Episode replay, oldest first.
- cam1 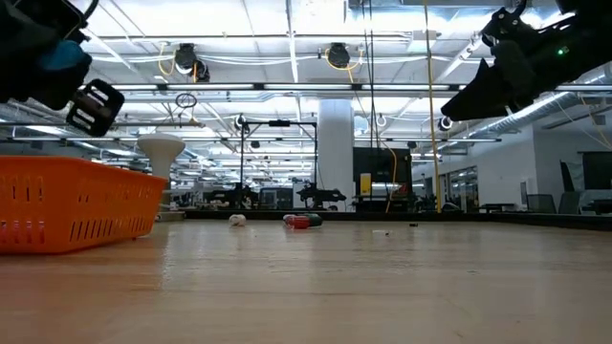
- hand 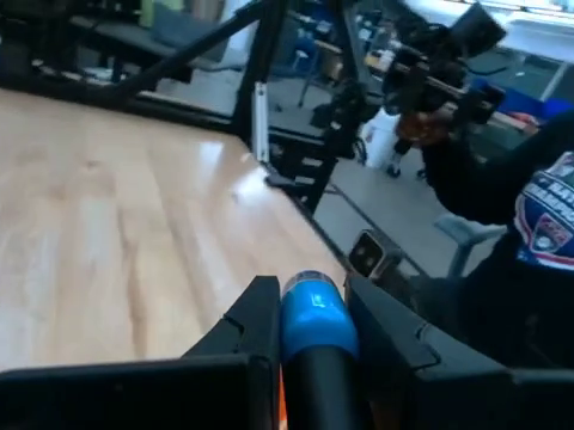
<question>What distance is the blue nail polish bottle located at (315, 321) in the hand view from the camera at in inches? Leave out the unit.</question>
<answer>3.1</answer>
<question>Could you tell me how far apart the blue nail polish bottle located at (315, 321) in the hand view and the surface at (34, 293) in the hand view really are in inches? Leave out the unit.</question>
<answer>9.9</answer>
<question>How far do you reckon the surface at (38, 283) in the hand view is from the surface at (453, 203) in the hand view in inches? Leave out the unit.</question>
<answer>30.1</answer>
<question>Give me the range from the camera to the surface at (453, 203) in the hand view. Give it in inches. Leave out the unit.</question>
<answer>32.2</answer>
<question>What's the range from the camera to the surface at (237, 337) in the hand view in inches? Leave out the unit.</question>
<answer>2.6</answer>
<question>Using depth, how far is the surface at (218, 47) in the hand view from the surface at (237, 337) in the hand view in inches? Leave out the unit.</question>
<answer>27.1</answer>
